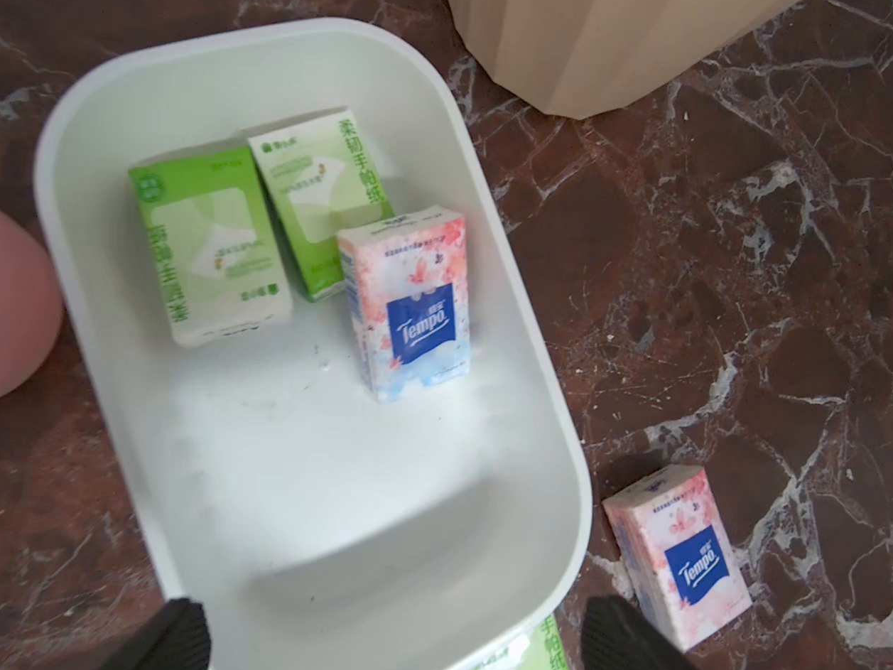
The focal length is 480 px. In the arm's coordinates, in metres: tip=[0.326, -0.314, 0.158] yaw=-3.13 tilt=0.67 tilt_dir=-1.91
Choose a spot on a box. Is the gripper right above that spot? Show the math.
Box: pixel (306, 489)
Where the gripper would land: (316, 508)
Error right in the image: about -0.005 m
Error up in the image: about 0.008 m
Image right, in the arm's axes = (cos(yaw), sin(yaw)) = (cos(-3.13), sin(-3.13)) = (-1.000, -0.012)
Image up, in the arm's axes = (-sin(yaw), cos(yaw)) = (0.012, -1.000)
Move = error right * image right + error up * image up = -0.005 * (-1.000, -0.012) + 0.008 * (0.012, -1.000) = (0.005, -0.008) m
New position = tip + move = (0.326, -0.314) + (0.005, -0.008) = (0.331, -0.322) m
Distance to move = sqrt(0.005^2 + (-0.008)^2) = 0.009 m
Lined up (within 0.02 m)? 0.009 < 0.02, so yes
